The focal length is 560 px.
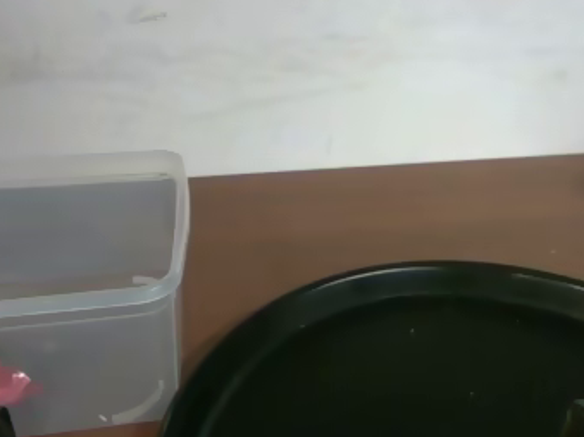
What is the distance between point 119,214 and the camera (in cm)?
42.2

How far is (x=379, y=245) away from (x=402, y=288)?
8.6 centimetres

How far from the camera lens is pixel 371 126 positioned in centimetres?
62.9

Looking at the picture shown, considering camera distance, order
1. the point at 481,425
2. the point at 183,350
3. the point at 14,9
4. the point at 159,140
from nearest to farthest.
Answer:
the point at 481,425
the point at 183,350
the point at 14,9
the point at 159,140

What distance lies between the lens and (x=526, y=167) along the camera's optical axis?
0.649 meters

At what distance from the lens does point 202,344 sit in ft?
1.235

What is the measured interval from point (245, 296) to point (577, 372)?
9.15 inches

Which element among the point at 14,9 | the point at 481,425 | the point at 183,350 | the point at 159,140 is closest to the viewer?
the point at 481,425

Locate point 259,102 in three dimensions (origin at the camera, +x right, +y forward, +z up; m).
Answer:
(-0.035, 0.596, 0.122)

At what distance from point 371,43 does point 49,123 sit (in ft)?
1.116

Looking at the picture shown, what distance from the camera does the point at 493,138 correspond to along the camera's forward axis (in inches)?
25.96

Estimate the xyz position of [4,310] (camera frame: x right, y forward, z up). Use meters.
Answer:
(-0.127, 0.244, -0.041)

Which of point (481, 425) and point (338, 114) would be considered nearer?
point (481, 425)

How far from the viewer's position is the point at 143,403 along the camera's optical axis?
0.968 ft

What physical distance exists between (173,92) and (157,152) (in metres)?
0.175

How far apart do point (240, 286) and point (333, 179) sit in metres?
0.223

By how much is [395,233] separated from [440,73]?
0.686ft

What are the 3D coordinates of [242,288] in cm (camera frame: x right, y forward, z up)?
(-3.9, 43.5, -5.5)

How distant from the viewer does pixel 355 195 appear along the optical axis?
58.4cm

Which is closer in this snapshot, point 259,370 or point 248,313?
point 259,370

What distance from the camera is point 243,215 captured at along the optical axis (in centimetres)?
54.1

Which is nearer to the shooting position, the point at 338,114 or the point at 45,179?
the point at 45,179

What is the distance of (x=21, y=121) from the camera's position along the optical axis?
1.860 feet
